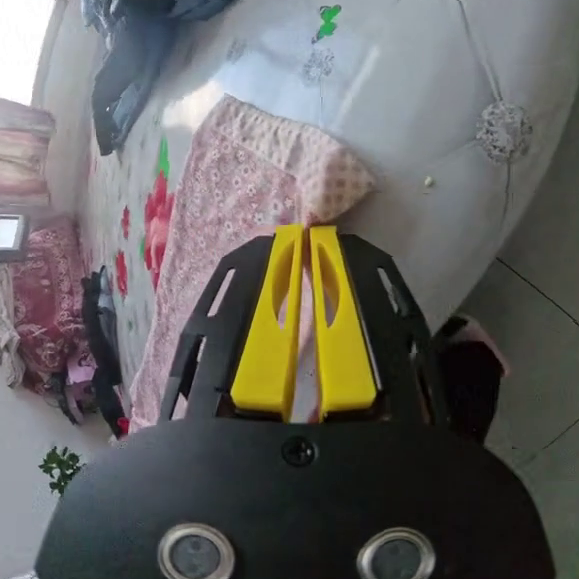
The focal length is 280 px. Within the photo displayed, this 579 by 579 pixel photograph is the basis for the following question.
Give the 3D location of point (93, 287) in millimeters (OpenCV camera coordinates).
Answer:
(-633, 17, 793)

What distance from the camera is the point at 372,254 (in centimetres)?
10.0

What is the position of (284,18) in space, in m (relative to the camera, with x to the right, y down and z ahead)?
(-0.005, -0.231, 0.170)

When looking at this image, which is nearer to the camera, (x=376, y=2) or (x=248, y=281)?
(x=248, y=281)

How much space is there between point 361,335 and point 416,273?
83 mm

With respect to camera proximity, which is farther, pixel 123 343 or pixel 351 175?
pixel 123 343

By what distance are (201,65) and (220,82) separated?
0.074 m

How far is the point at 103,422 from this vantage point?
50.41 inches

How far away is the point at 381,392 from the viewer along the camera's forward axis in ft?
0.215

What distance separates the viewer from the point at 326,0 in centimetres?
13.9

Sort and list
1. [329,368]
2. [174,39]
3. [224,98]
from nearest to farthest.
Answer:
[329,368] → [224,98] → [174,39]

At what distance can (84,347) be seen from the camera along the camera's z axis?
120.0 centimetres

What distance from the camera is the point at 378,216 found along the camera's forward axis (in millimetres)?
151

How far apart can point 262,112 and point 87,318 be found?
0.933 m

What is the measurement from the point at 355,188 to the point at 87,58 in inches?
70.52

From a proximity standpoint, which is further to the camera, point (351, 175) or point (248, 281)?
point (351, 175)

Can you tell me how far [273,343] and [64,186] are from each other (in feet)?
6.579

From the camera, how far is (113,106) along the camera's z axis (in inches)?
19.38

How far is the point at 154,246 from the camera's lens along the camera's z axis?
0.425m

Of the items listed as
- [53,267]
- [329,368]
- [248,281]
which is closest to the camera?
[329,368]

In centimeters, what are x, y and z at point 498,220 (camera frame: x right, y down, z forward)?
(11.0, -3.2, 12.1)

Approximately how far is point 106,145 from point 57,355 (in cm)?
110.7

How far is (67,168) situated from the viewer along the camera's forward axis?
1.296m
